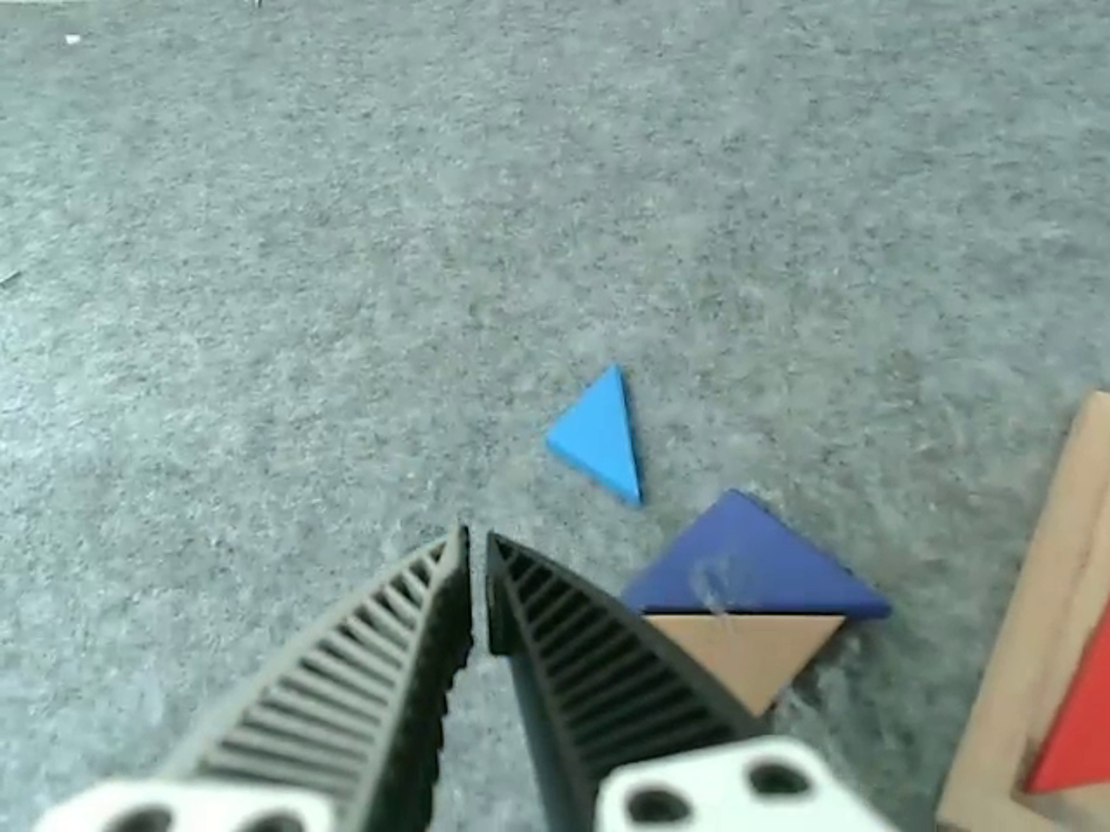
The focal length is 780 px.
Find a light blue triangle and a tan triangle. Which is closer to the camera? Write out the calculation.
Light blue triangle: pixel (599, 439), depth ≈ 22.5 cm
Tan triangle: pixel (750, 650), depth ≈ 17.8 cm
Comparison: 17.8 < 22.5
Closer to the camera: tan triangle
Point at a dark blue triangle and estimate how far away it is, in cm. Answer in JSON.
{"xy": [750, 562], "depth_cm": 19.1}
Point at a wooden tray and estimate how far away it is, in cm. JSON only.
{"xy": [1024, 695], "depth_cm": 16.6}
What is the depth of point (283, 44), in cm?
39.0
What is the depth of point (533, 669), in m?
0.098
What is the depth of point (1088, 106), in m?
0.267
